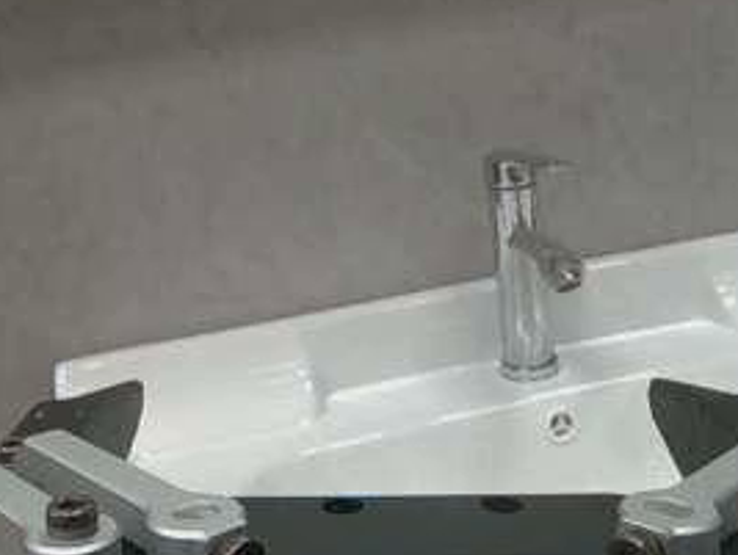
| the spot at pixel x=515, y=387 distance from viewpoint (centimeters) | 92 |
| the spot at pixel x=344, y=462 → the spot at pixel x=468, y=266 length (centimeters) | 22 |
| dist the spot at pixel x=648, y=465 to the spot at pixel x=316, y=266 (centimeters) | 32 |
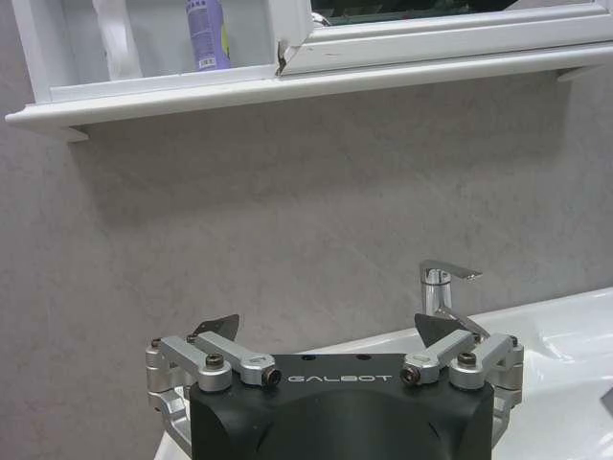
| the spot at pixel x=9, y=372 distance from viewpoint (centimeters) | 53 |
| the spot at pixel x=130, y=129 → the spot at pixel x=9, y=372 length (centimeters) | 38 |
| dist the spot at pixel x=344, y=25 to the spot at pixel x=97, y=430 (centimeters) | 66 |
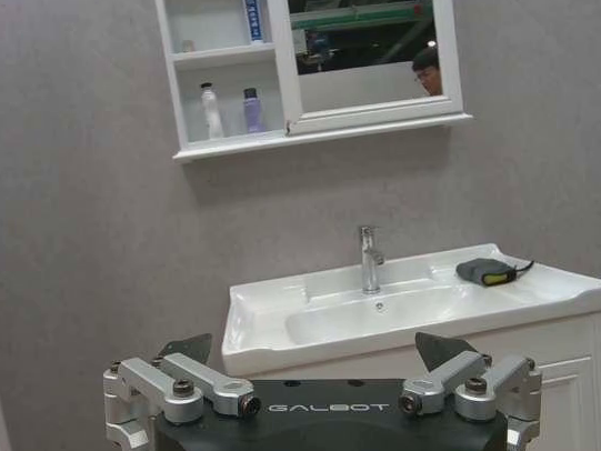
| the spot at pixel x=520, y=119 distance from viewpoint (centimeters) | 132 |
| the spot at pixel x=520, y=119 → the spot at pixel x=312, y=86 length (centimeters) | 65 |
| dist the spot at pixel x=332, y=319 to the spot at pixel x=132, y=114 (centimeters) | 77 |
